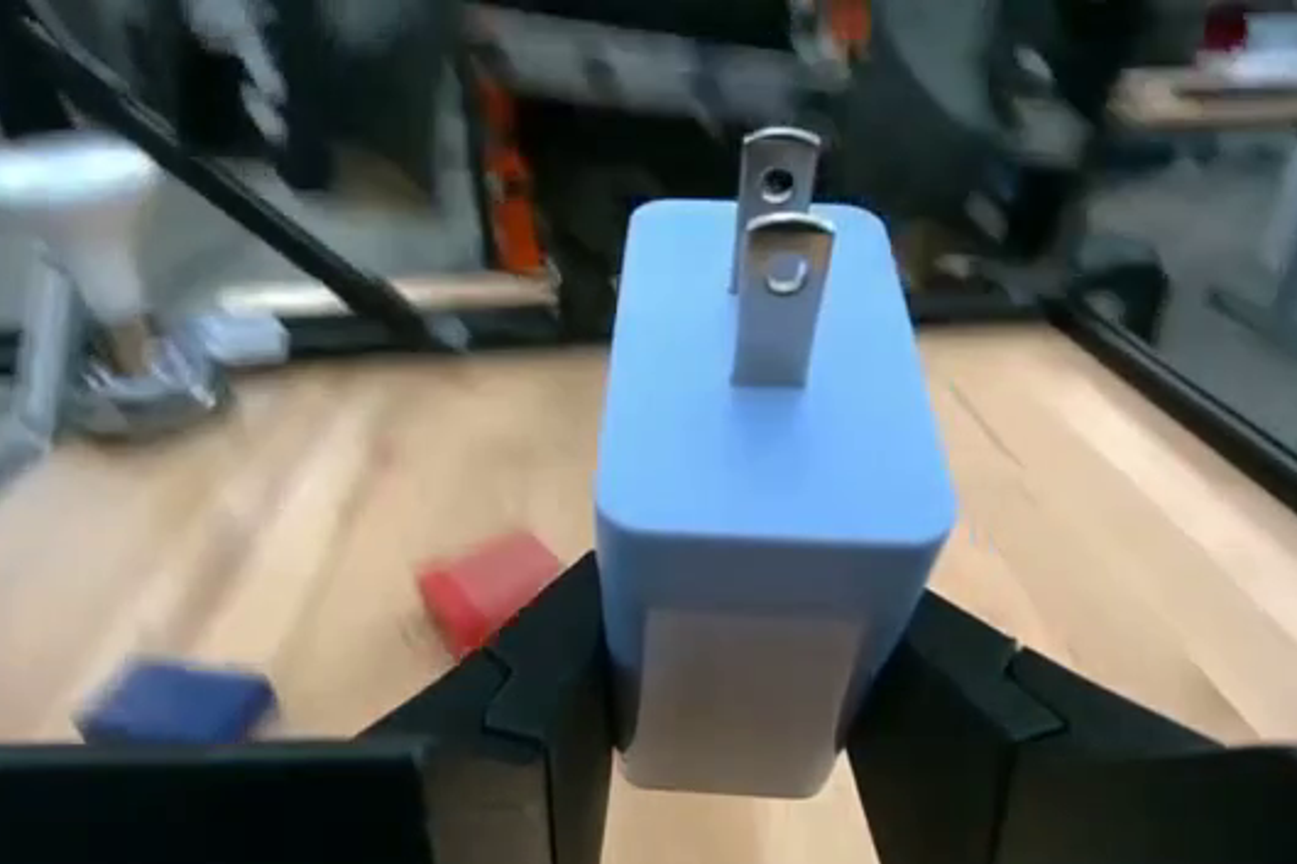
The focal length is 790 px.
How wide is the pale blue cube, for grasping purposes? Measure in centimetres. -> 2.9
